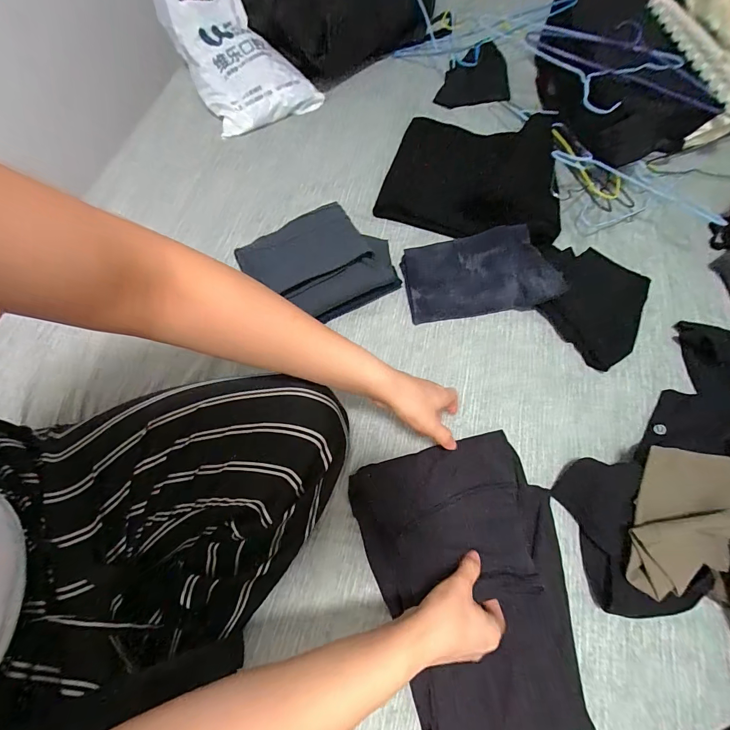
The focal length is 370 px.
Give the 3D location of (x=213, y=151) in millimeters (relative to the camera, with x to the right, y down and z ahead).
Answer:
(-298, -423, 744)

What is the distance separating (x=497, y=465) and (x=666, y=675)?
0.871 feet

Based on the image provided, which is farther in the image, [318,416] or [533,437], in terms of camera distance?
[533,437]

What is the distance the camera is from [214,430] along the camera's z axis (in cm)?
36.5

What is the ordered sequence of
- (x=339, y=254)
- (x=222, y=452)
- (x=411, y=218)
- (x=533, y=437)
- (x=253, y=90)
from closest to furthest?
(x=222, y=452), (x=533, y=437), (x=339, y=254), (x=411, y=218), (x=253, y=90)

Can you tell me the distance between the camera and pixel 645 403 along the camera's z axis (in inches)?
20.03

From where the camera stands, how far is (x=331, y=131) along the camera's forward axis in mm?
756

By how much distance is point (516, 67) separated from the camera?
33.12 inches

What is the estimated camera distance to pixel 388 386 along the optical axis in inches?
14.35

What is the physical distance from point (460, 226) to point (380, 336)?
24.8 centimetres

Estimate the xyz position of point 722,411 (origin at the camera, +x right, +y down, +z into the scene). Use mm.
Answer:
(483, 63, 484)

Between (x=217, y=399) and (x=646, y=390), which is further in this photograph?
(x=646, y=390)

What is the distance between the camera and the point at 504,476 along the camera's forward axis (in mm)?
446

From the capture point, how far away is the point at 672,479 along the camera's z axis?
397 mm

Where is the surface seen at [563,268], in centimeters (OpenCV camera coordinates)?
(29.8, -14.5, 54.7)

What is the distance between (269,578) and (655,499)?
435mm

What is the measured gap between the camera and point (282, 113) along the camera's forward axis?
2.562 ft

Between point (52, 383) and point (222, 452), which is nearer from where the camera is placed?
point (222, 452)

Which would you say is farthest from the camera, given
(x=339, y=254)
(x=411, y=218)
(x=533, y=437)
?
(x=411, y=218)

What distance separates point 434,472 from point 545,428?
0.171 m

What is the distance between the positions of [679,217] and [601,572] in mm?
624

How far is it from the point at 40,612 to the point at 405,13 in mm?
1223

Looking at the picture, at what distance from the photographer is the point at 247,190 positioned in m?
0.699
